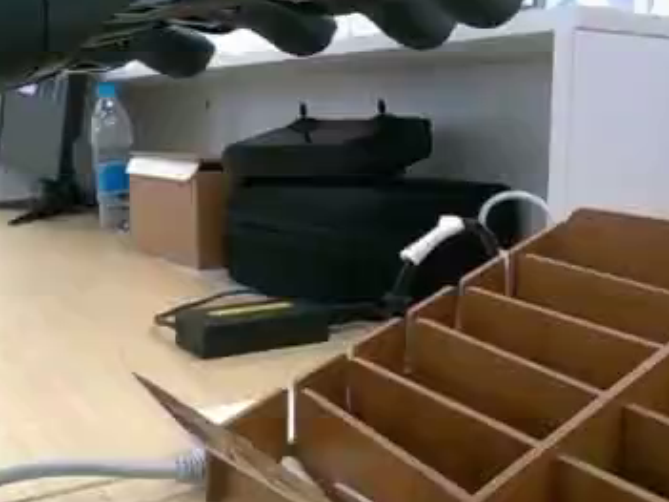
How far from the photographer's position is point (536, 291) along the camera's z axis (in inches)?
12.46

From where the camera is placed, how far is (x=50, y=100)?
1.338m

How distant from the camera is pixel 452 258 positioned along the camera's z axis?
499mm

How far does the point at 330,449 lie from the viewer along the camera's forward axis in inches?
10.81

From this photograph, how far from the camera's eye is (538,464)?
0.678ft

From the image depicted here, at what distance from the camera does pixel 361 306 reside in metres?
0.731

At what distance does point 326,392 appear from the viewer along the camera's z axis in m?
0.302

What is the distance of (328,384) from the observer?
11.90 inches
